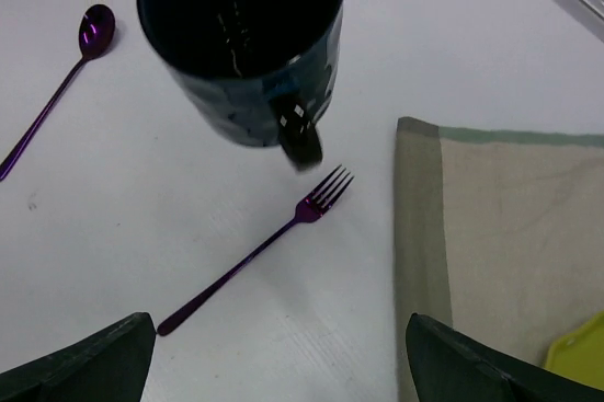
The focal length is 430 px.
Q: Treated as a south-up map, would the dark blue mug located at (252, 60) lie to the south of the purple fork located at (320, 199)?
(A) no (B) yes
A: (B)
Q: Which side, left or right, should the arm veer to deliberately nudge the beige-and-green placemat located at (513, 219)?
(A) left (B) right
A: (B)
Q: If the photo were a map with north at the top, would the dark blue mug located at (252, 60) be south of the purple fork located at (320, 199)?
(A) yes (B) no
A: (B)
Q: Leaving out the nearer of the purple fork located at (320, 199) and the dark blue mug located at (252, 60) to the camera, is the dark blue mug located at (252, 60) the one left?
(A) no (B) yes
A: (A)
